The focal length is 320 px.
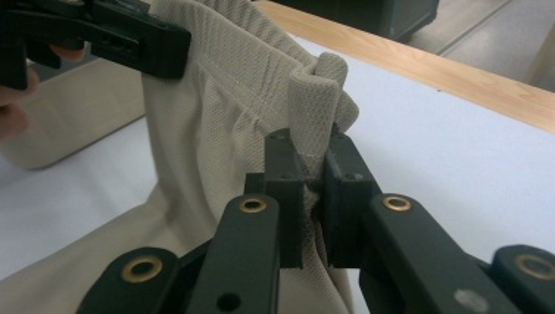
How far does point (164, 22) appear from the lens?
145 millimetres

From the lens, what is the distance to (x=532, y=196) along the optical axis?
8.78 inches

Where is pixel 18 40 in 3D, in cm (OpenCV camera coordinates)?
(-11.3, -5.1, 14.2)

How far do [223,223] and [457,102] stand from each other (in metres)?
0.310

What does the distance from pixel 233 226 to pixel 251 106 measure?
2.80 inches

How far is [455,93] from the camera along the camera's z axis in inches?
13.77

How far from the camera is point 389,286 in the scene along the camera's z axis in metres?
0.067

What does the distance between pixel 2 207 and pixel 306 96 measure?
0.290 meters

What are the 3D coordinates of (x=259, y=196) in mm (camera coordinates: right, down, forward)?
(-4, 10, 76)

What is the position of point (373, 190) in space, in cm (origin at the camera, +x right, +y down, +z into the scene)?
(2.4, 0.9, 8.0)

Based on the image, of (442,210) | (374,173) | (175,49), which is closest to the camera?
(175,49)

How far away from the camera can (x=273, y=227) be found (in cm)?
6.6

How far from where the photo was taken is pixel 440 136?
27.5cm

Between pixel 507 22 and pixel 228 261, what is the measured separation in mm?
2438

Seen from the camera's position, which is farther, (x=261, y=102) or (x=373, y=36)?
(x=373, y=36)

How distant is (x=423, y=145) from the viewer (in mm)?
270

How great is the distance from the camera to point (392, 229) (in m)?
0.064

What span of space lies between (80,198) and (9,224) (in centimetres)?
5.1

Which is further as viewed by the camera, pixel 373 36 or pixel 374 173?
pixel 373 36

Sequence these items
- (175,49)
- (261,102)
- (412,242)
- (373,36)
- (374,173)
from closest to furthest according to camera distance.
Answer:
1. (412,242)
2. (261,102)
3. (175,49)
4. (374,173)
5. (373,36)

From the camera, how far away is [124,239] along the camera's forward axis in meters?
0.224

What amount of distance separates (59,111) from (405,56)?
0.387 m

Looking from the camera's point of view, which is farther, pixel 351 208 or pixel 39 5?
pixel 39 5
